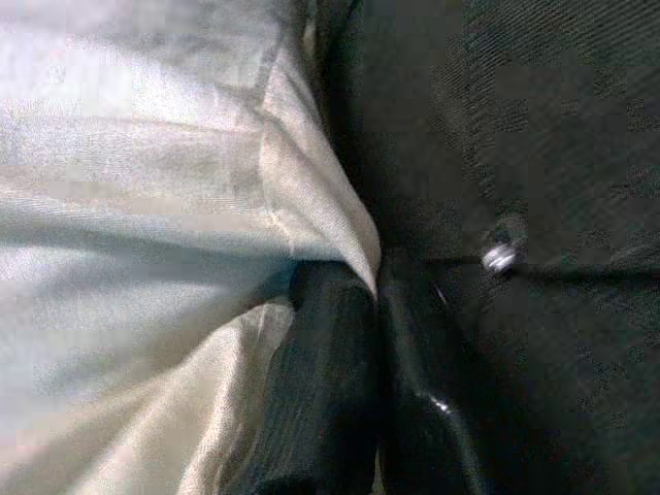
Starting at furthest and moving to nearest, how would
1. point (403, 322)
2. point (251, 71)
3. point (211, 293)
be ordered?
point (251, 71) → point (211, 293) → point (403, 322)

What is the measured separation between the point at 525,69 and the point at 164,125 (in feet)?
0.26

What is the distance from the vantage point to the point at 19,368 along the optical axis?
0.276ft

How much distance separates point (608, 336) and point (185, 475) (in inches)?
3.07

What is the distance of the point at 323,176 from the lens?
0.09m

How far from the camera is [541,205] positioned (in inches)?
3.37

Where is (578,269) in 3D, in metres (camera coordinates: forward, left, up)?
(0.079, -0.046, -0.005)

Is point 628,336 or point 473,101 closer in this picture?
point 628,336

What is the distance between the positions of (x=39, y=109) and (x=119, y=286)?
0.05 meters

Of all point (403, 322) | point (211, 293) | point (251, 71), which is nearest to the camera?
point (403, 322)

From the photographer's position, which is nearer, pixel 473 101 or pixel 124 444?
pixel 124 444

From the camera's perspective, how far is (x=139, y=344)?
0.09 meters

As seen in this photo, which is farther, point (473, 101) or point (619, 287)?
point (473, 101)

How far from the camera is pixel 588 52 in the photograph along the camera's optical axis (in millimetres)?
77

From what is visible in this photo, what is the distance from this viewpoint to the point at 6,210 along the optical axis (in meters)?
0.08

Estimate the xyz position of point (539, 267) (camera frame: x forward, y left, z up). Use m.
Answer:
(0.086, -0.043, -0.005)

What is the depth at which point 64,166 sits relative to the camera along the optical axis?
8.6cm

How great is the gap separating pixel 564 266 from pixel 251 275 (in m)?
0.06

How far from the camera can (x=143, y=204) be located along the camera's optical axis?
0.08 m

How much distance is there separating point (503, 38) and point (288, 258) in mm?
70

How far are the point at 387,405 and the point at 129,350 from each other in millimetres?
55

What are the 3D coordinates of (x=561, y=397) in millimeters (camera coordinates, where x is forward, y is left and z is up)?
(84, -46, -31)

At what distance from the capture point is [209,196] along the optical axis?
0.09 metres
